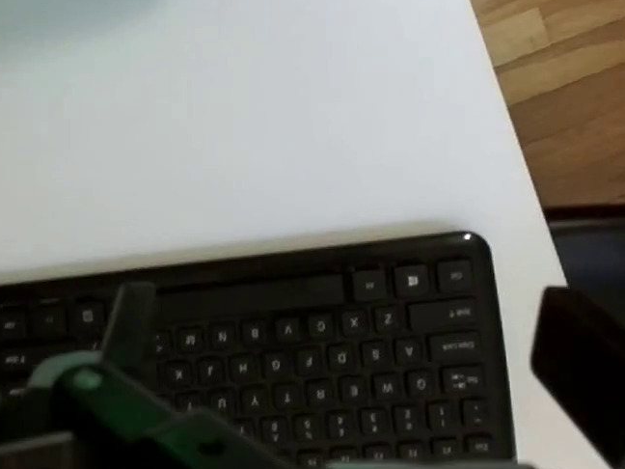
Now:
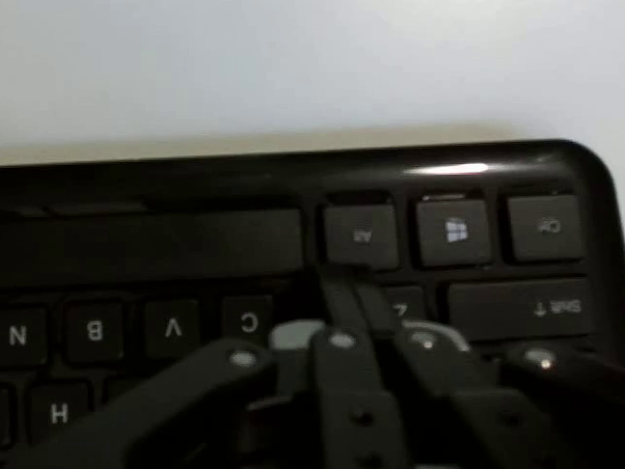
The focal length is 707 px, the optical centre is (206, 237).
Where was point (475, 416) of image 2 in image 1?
on the gripper
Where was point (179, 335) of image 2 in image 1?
[290, 333]
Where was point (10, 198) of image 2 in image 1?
[212, 276]
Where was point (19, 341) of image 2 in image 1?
[223, 338]
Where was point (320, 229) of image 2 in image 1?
[351, 283]
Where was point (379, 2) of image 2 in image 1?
[377, 163]
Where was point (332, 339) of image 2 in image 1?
on the gripper
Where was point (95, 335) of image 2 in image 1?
[254, 335]
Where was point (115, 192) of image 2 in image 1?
[258, 271]
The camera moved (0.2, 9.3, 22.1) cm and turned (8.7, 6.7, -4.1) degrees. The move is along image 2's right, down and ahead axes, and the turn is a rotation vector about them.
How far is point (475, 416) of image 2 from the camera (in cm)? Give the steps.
In image 1: it moves with the camera, so can't triangulate
Depth by eye ~ 9.8 cm
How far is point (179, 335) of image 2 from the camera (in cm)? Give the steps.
In image 1: (290, 333)
Lens distortion: small
Without the rotation = (290, 333) rotated by (-8.7, -6.7, 4.1) degrees = (197, 448)
Parallax in y = 448 - 335 = 113 px
Pixels from centre = 448 - 237 = 211 px
Depth = (focal length * move down - pixels from centre * move ahead) / parallax = (707 * 9.3 - 211 * 22.1) / 113 = (6575.1 - 4663.1) / 113 = 1912 / 113 = 16.9 cm
